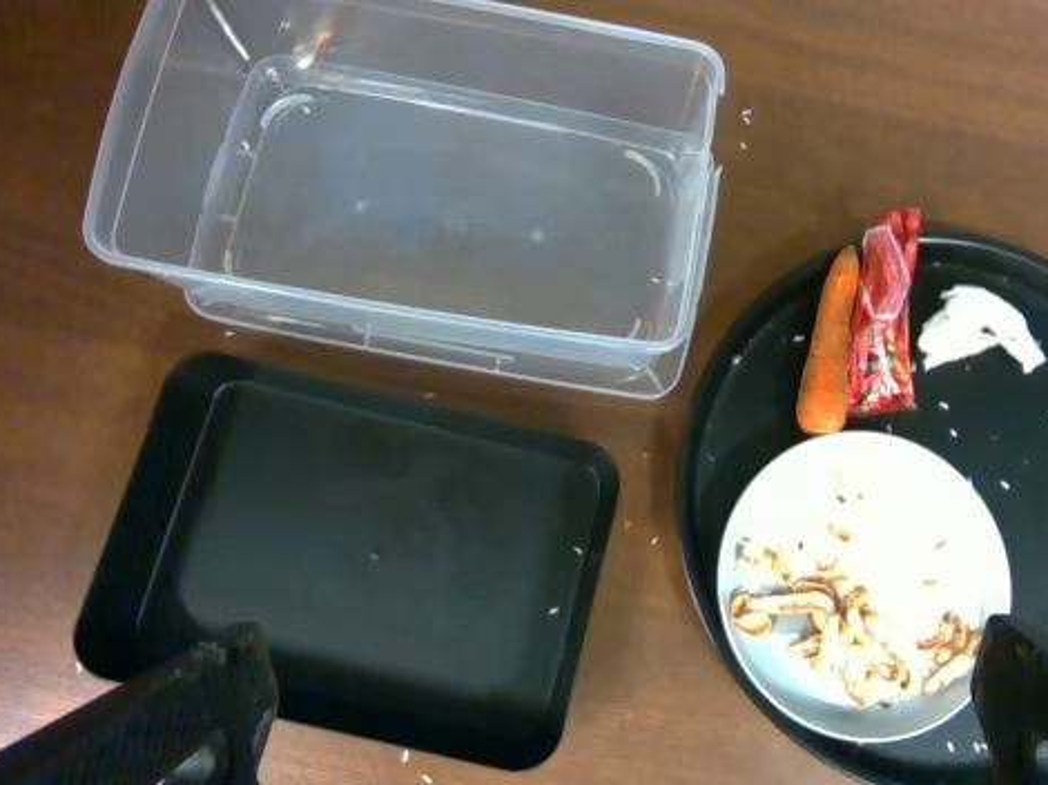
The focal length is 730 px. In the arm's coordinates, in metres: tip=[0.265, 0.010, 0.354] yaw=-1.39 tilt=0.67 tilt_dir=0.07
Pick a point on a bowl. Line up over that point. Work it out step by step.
Bowl: at (924, 505)
Spot straight below the gripper: (579, 577)
Error right in the image ≈ 0.220 m
Error up in the image ≈ 0.046 m
Image right, in the arm's axes = (cos(yaw), sin(yaw)) = (cos(-1.39), sin(-1.39)) = (0.180, -0.984)
Image up, in the arm's axes = (-sin(yaw), cos(yaw)) = (0.984, 0.180)
Move = error right * image right + error up * image up = 0.220 * (0.180, -0.984) + 0.046 * (0.984, 0.180) = (0.085, -0.208) m
New position = tip + move = (0.265, 0.010) + (0.085, -0.208) = (0.350, -0.198) m
Length of the move = sqrt(0.085^2 + (-0.208)^2) = 0.225 m
Lined up to begin with (within 0.02 m)? 0.225 >= 0.02, so no
